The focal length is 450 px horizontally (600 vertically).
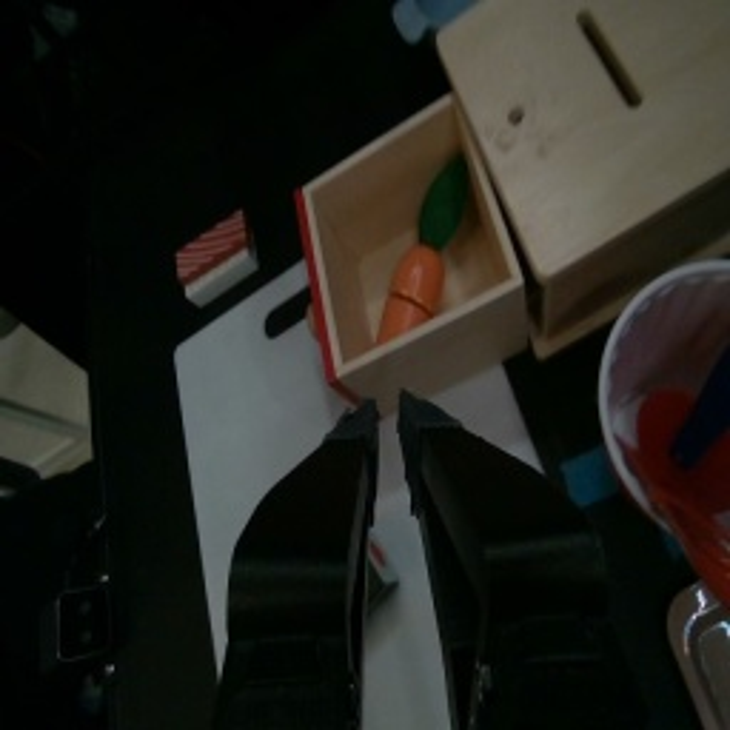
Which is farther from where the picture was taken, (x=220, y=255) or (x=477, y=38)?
(x=220, y=255)

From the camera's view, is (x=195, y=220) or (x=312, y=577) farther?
(x=195, y=220)

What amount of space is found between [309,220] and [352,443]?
235 millimetres

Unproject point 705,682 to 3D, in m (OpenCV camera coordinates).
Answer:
(0.189, 0.134, 0.248)

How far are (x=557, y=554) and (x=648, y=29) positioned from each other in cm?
29.5

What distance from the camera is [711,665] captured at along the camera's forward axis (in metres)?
0.249

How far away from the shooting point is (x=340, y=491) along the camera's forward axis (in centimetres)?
8.9

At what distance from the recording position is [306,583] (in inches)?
2.78

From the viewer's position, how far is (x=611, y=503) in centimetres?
29.9

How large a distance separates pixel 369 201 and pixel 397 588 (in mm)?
217

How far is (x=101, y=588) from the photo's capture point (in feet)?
1.321

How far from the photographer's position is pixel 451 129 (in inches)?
12.36

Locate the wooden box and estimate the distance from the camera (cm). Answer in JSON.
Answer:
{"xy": [597, 149], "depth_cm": 25.6}

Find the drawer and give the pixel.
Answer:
[403, 263]

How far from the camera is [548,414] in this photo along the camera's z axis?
32.9 cm

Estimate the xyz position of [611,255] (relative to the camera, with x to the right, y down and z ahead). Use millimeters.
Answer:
(137, -45, 250)

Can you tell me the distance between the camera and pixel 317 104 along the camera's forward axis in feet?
1.691

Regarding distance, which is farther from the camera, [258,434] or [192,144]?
[192,144]
